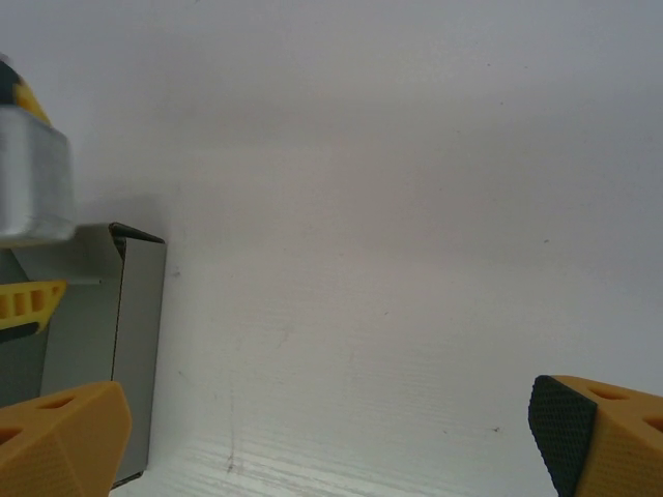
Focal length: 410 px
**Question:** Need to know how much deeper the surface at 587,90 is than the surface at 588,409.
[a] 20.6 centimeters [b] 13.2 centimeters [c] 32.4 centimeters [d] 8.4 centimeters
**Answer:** [b]

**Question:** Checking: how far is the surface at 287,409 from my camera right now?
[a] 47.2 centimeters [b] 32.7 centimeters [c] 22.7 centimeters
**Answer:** [c]

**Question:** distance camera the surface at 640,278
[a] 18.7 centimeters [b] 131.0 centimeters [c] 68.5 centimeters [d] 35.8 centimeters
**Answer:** [a]

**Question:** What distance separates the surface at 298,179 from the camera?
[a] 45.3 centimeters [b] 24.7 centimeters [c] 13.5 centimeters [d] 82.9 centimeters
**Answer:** [b]

